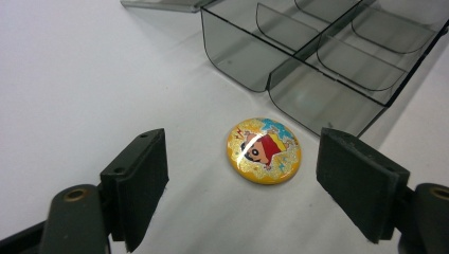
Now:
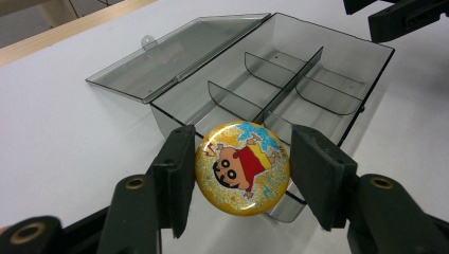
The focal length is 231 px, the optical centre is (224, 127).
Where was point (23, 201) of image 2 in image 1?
[62, 105]
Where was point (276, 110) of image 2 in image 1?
[329, 43]
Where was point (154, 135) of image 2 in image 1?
[195, 57]
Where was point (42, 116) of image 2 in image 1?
[77, 33]
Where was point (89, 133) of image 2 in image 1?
[126, 51]
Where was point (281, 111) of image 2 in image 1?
[333, 45]
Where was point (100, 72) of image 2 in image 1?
out of view
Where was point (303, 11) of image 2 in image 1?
out of view
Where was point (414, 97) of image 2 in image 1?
out of view
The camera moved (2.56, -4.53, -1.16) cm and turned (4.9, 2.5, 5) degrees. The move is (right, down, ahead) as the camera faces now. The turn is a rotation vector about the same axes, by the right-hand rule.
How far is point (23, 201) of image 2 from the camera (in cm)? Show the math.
Same point in image 1: (62, 105)
Lens distortion: small
With the camera's turn undone = (62, 105) rotated by (-4.9, -2.5, -5) degrees = (46, 139)
Disparity in y = 139 - 201 = -62 px
Pixels from centre = 139 - 127 = 12 px
Depth = (focal length × move down - pixels from centre × move ahead) / disparity = (231 × (-4.53) - 12 × (-1.16)) / (-62) = (-1046.43 - (-13.92)) / (-62) = -1032.51 / (-62) = 16.7 cm
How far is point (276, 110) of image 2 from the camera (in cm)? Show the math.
Same point in image 1: (329, 43)
Lens distortion: small
With the camera's turn undone = (329, 43) rotated by (-4.9, -2.5, -5) degrees = (308, 58)
Disparity in y = 58 - 110 = -52 px
Pixels from centre = 58 - 127 = -69 px
Depth = (focal length × move down - pixels from centre × move ahead) / disparity = (231 × (-4.53) - (-69) × (-1.16)) / (-52) = (-1046.43 - 80.04) / (-52) = -1126.47 / (-52) = 21.7 cm
